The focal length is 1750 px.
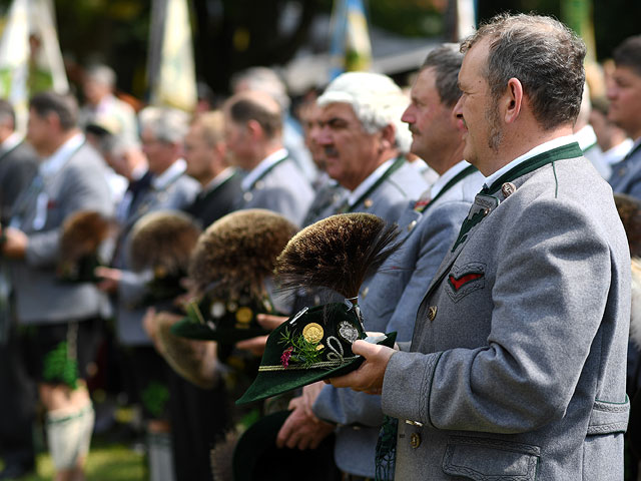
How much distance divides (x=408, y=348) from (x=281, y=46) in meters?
28.3

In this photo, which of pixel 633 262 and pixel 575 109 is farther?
pixel 633 262

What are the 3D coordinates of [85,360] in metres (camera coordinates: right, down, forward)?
(-1.61, 0.82, 12.02)

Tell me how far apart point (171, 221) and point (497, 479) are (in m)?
5.38

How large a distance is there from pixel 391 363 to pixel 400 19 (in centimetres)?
2494

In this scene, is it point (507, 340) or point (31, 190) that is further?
point (31, 190)

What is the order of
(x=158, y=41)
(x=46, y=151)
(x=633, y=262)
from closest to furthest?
1. (x=633, y=262)
2. (x=46, y=151)
3. (x=158, y=41)

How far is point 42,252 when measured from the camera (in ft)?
38.2

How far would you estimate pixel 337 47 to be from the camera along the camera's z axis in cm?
1589

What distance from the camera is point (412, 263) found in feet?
19.0

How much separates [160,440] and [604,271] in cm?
762

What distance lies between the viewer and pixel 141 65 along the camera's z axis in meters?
36.0

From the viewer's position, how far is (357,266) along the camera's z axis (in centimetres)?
484

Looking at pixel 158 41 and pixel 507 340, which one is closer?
pixel 507 340

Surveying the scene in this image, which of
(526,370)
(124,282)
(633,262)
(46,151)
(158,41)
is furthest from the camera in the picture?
(158,41)

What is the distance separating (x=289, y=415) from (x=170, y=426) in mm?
4271

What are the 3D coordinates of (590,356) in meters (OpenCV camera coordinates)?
(0.63, 0.27, 4.10)

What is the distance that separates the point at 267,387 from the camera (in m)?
4.50

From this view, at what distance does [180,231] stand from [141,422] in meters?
4.09

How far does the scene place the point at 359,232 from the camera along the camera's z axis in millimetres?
4855

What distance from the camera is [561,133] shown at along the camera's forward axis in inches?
171

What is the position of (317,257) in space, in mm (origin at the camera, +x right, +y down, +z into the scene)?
(-7, 45, 4773)

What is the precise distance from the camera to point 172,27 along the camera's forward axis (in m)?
17.2
